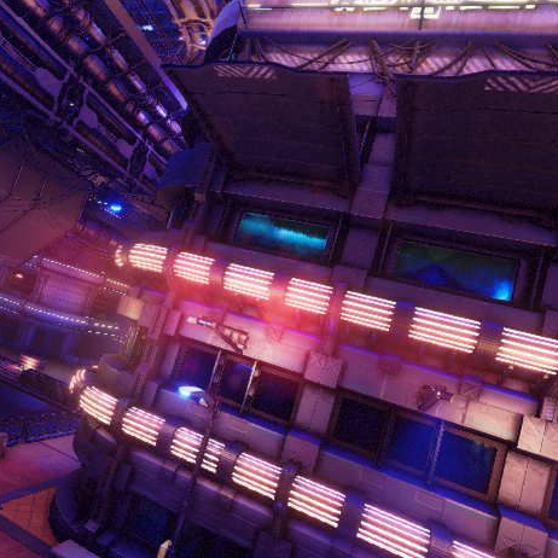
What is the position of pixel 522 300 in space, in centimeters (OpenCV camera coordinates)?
(606, 55, 996)

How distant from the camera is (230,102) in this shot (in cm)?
913

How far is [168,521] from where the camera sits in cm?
1044

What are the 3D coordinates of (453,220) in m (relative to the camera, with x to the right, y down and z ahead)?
(4.49, -1.49, 10.33)

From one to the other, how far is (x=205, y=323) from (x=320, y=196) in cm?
534

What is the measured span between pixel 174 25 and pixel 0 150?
144 ft

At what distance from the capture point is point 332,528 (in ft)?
30.9

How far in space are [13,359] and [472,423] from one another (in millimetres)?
35093

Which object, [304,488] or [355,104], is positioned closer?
[304,488]

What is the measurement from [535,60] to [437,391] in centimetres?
897

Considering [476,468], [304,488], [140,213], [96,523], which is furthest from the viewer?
[140,213]

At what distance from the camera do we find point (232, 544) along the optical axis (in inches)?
410

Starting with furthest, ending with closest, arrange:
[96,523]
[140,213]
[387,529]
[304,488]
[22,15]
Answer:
[140,213] > [22,15] > [96,523] > [304,488] > [387,529]

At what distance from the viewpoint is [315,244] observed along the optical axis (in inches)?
468

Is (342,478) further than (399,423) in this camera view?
No

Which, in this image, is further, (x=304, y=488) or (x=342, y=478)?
(x=342, y=478)

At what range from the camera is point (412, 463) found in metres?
9.82

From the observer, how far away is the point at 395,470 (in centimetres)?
957

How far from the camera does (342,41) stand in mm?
11703

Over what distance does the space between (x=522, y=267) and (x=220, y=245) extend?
822 cm

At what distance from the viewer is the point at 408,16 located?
10852mm

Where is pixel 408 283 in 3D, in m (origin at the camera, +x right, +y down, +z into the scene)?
(3.52, 0.14, 10.75)

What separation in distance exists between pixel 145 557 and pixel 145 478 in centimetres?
218
